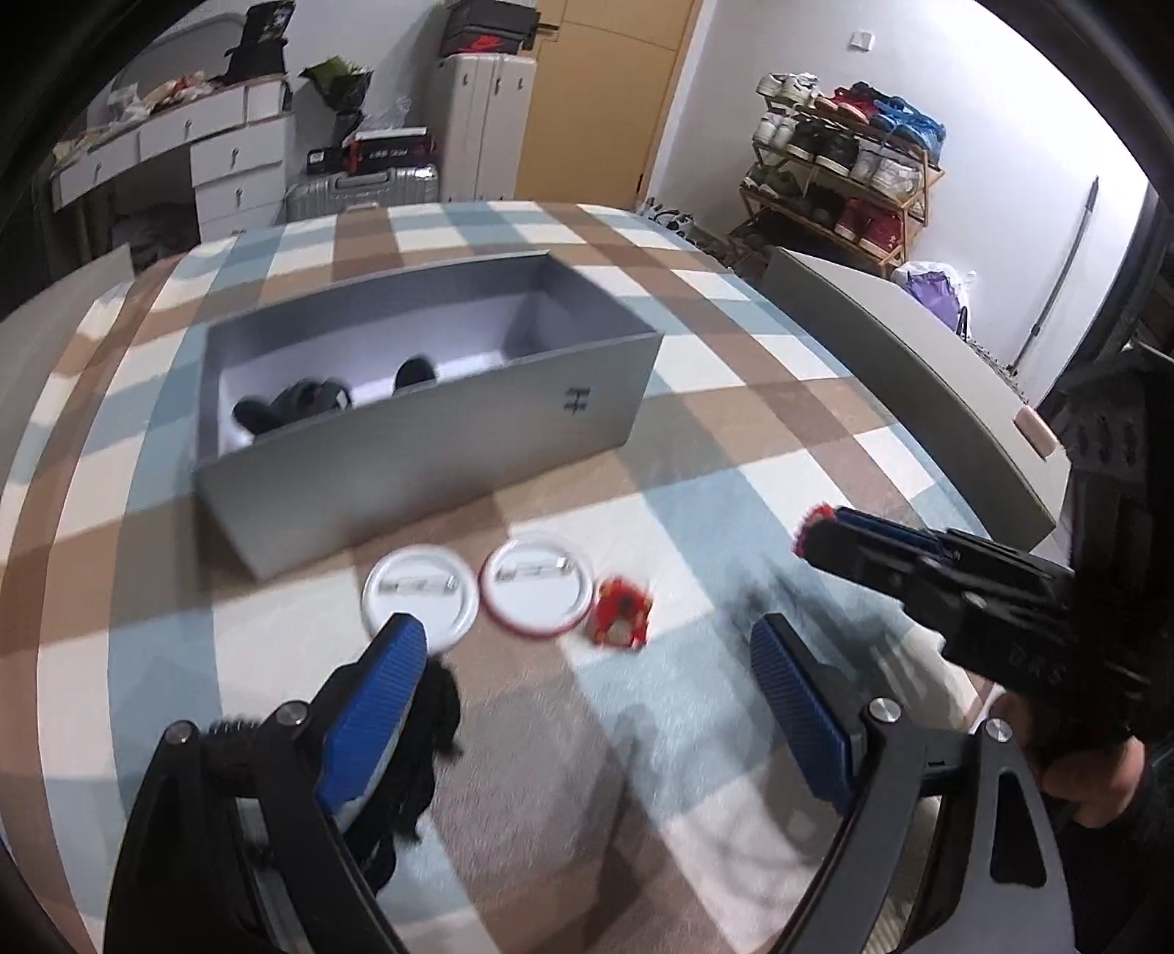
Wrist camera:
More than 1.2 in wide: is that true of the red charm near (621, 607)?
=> nope
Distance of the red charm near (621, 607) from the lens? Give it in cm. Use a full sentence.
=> From the lens, the red charm near (621, 607) is about 14.6 cm away.
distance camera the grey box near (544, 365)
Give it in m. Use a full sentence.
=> The distance between the lens and the grey box near (544, 365) is 0.152 m.
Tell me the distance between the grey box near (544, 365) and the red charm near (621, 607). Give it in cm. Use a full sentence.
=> A straight line from the grey box near (544, 365) to the red charm near (621, 607) would be 8.7 cm long.
